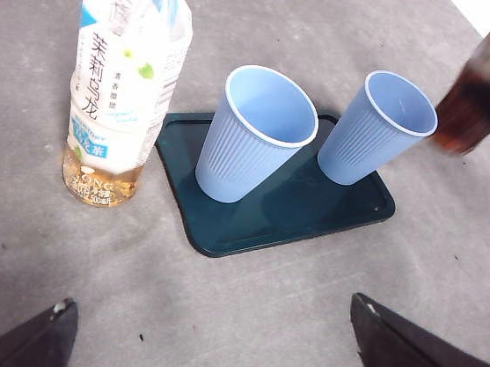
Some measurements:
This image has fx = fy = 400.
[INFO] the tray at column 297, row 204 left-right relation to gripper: right
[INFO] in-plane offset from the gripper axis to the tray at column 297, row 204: 8.7 cm to the right, then 7.0 cm down
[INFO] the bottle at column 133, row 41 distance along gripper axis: 12.2 cm
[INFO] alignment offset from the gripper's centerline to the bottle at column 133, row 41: 4.4 cm to the left, then 8.1 cm up
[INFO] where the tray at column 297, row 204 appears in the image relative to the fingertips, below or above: above
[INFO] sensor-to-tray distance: 42.4 cm
